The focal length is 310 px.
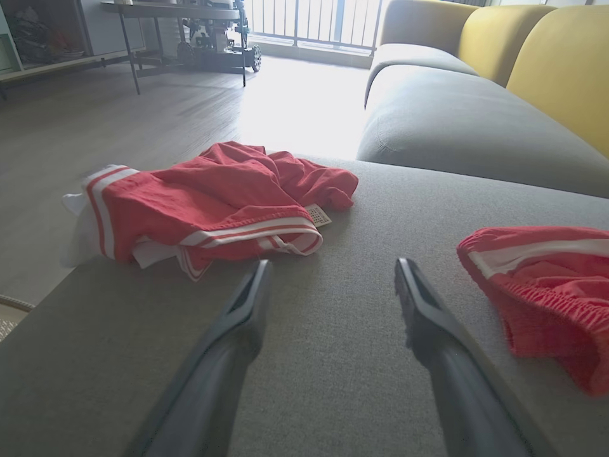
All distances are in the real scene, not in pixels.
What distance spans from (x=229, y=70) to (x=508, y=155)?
258.3cm

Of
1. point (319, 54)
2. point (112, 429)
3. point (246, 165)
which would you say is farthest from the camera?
point (319, 54)

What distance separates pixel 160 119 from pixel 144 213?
165.6cm

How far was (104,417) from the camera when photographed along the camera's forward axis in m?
0.165

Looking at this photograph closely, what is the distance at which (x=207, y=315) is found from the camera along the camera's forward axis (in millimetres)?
212

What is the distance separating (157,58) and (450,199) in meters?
3.071

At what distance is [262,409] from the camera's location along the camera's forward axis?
165mm

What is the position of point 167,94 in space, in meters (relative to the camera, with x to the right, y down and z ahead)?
(-0.838, -0.819, 1.994)

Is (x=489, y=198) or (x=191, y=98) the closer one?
(x=489, y=198)

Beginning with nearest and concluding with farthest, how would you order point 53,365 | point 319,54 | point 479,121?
point 53,365
point 479,121
point 319,54

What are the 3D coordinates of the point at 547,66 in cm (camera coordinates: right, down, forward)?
(87.3, -58.8, 103.9)

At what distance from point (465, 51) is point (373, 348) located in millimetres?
2526

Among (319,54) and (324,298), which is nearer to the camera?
(324,298)

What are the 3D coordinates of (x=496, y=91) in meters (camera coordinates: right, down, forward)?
(0.690, -0.498, 1.068)

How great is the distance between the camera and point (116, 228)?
0.224 meters

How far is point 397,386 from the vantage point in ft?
0.566

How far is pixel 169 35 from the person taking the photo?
271.1 cm

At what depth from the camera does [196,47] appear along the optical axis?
2611 mm

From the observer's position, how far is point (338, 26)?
3.510 m

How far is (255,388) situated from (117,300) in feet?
0.412

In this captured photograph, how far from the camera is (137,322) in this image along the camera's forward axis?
0.212 m

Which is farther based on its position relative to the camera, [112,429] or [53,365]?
[53,365]

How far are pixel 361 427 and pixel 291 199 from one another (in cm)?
18.7
